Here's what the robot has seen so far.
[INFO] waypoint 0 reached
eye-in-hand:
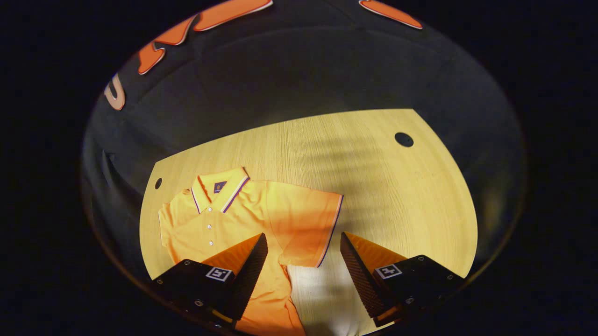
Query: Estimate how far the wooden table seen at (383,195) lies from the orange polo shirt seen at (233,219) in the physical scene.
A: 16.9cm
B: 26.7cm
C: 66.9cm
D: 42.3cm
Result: B
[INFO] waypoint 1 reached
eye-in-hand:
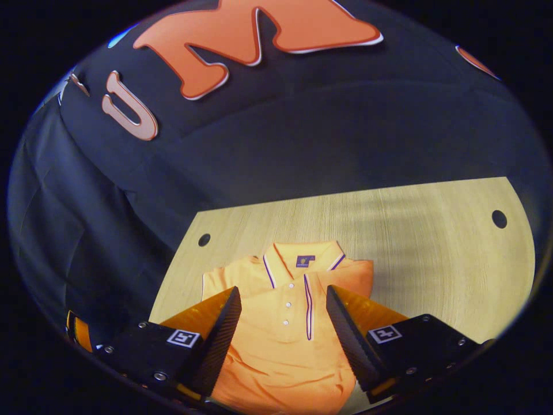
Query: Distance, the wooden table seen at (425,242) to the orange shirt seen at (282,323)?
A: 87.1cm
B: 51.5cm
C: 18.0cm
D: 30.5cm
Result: D
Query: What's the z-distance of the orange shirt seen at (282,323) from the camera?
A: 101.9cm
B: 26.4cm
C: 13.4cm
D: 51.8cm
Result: B
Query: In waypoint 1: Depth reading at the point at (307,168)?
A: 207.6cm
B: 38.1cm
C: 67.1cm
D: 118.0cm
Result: B
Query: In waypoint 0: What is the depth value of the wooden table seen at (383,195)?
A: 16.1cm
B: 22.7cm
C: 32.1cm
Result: B
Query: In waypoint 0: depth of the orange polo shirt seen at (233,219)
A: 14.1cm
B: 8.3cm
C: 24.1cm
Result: C
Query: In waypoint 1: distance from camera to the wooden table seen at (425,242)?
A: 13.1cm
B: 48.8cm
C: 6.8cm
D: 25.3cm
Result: D
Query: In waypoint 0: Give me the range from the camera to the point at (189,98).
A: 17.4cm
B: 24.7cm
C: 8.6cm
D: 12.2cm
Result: B
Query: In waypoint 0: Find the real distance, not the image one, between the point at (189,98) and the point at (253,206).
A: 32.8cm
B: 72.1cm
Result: A
